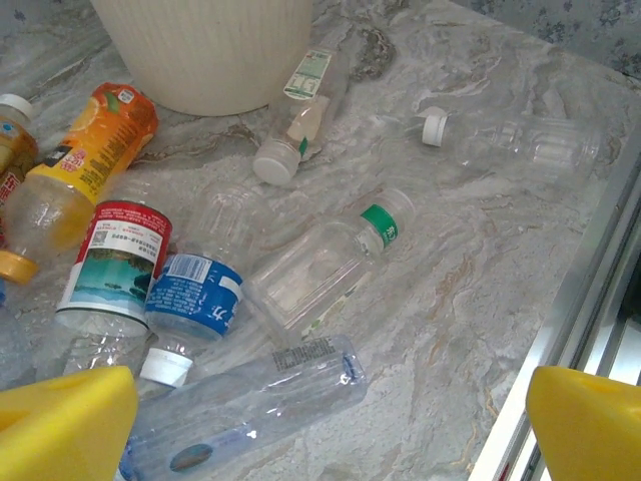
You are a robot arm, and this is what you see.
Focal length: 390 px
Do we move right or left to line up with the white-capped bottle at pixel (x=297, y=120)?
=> left
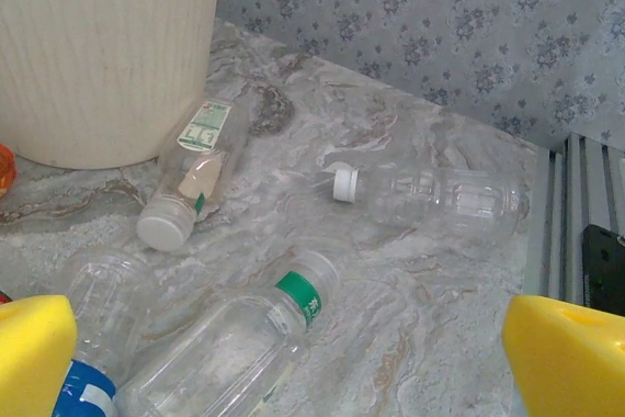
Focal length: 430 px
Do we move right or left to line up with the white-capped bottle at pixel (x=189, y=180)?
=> left
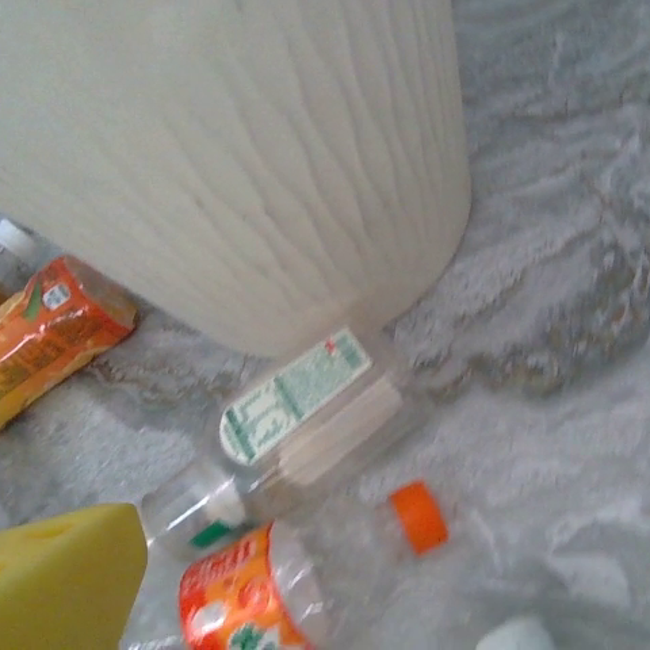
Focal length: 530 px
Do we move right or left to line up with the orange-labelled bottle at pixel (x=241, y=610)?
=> left
